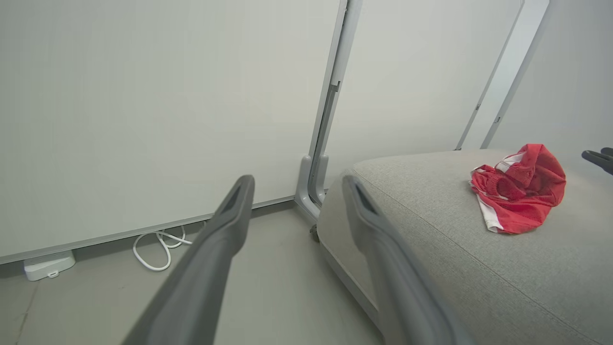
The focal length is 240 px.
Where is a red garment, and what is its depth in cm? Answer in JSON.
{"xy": [518, 188], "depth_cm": 41.2}
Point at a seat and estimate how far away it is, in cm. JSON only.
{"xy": [524, 283], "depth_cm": 30.2}
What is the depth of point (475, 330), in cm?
31.7
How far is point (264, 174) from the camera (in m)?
0.756
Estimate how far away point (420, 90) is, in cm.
98.0
